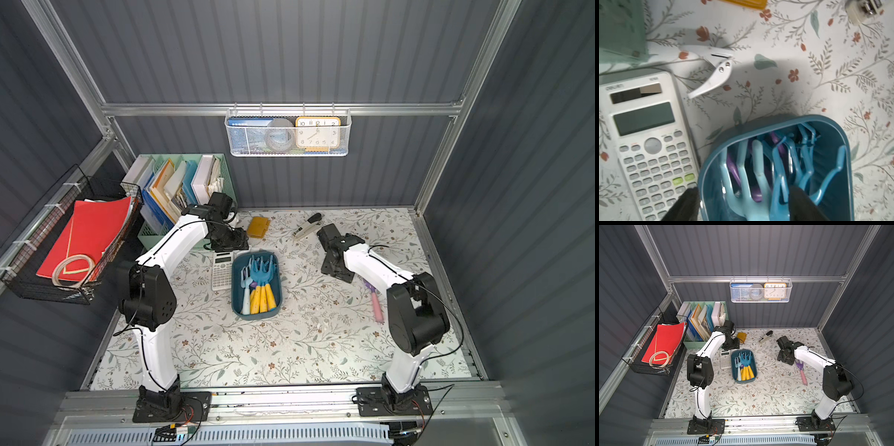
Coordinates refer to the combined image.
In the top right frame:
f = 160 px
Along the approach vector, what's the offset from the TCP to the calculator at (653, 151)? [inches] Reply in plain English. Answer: Counting only the direction the gripper points, the calculator at (653, 151) is ahead of the jaw tips by 2.9 in.
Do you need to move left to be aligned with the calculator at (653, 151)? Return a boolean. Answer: True
